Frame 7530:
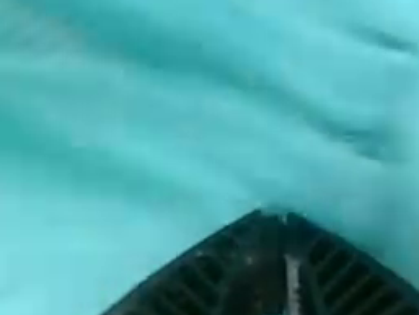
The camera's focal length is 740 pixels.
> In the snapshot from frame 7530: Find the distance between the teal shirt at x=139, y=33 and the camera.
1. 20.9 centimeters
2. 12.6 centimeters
2. 12.6 centimeters
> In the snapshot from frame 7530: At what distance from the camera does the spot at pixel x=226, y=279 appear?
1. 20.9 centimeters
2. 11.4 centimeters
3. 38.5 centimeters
2. 11.4 centimeters
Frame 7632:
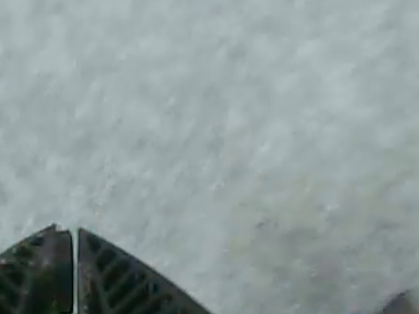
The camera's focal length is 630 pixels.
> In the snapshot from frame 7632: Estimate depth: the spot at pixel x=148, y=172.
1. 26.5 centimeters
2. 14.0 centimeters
1. 26.5 centimeters
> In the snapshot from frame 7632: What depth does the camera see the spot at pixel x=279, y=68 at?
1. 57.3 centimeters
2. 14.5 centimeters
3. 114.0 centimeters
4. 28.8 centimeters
4. 28.8 centimeters
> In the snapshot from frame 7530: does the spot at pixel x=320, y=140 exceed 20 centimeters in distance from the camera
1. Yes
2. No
2. No
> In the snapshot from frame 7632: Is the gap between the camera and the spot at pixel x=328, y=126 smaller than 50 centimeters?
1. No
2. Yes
2. Yes
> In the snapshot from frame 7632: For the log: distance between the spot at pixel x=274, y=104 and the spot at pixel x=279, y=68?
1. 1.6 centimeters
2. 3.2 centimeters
1. 1.6 centimeters
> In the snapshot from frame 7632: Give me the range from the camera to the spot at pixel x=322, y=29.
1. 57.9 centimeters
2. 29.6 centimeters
2. 29.6 centimeters
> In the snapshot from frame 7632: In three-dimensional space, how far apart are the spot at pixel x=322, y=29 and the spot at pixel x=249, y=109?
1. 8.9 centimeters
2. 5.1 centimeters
2. 5.1 centimeters
